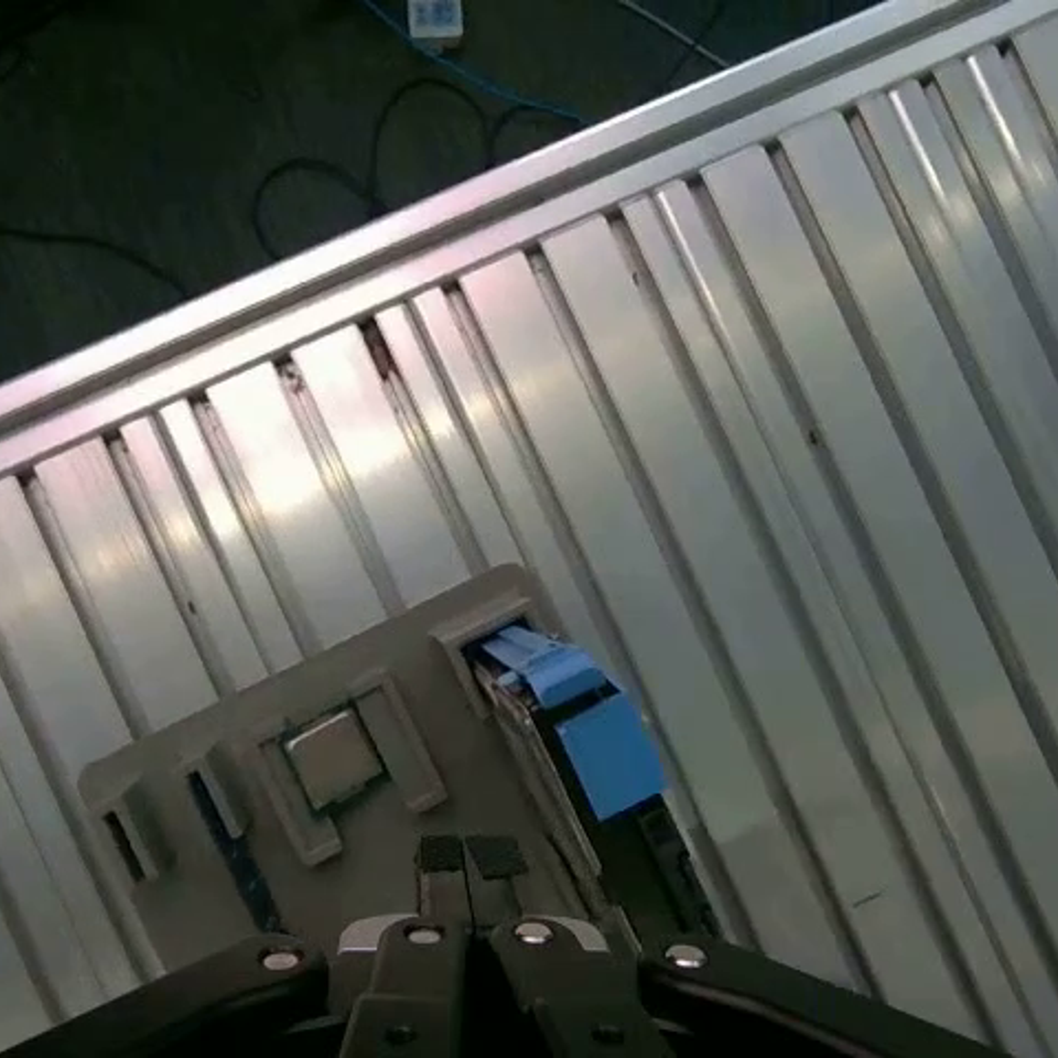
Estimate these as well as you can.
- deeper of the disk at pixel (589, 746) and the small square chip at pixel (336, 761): small square chip
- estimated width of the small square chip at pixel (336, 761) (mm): 33
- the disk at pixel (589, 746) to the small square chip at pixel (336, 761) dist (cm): 16.3
